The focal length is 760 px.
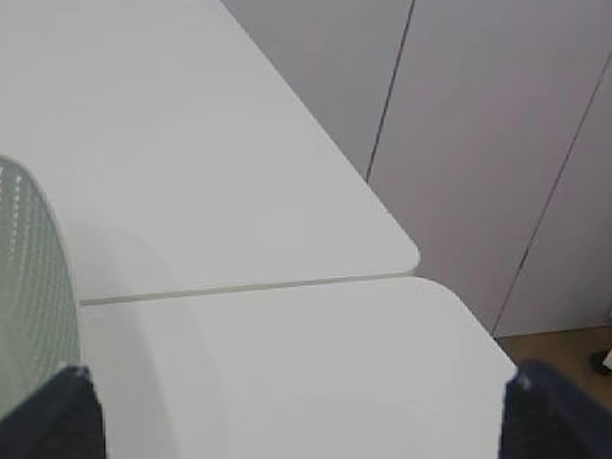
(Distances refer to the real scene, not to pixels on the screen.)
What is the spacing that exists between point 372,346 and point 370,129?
79.9 cm

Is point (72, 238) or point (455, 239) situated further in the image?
point (455, 239)

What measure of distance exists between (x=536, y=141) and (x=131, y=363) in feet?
3.58

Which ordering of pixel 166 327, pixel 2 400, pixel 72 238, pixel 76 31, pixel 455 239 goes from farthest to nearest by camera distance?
pixel 455 239 → pixel 76 31 → pixel 72 238 → pixel 166 327 → pixel 2 400

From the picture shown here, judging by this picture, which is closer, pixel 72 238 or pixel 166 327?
pixel 166 327

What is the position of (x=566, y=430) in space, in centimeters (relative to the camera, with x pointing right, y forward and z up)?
(3.2, 9.5, -2.5)

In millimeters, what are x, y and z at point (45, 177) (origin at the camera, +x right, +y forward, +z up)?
(-185, 545, 37)

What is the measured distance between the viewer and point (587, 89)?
1.31 m

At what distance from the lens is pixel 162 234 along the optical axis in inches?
20.14

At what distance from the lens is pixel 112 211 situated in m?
0.52

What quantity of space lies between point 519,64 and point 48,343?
105.0 centimetres

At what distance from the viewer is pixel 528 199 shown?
1.43 metres

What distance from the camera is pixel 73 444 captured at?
10.3 centimetres

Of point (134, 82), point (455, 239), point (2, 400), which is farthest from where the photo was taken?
point (455, 239)

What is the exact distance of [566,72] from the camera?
4.190 feet

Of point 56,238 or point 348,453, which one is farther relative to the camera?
point 348,453

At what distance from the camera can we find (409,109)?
121.4 cm

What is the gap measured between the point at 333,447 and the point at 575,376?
1312 millimetres

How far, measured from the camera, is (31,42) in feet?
2.44

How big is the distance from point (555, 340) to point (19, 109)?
1.33 m

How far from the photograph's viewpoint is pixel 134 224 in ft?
1.69

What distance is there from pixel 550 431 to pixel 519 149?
130.4cm

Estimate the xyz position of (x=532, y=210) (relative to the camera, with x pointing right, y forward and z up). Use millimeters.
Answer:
(430, 1450, 37)
